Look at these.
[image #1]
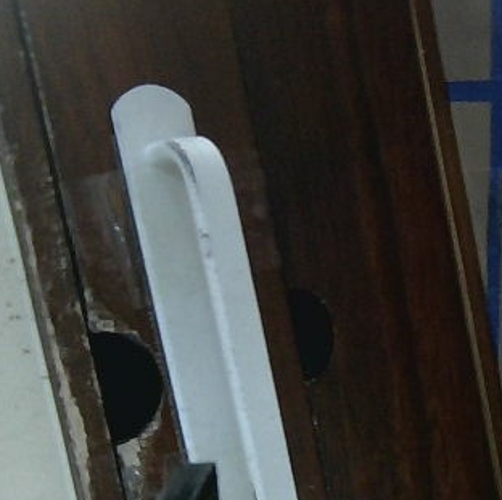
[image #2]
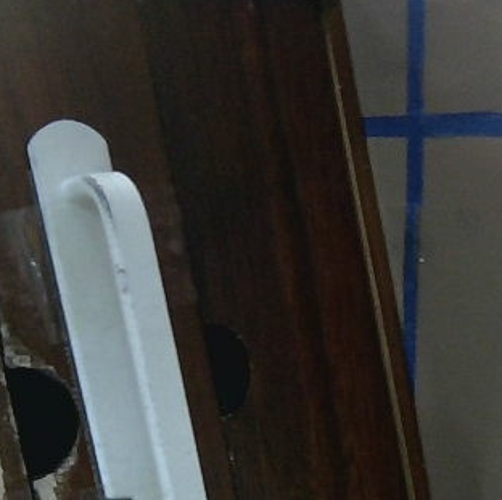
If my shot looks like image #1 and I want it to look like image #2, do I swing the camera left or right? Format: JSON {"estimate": "right"}
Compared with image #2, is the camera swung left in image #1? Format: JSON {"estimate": "yes"}
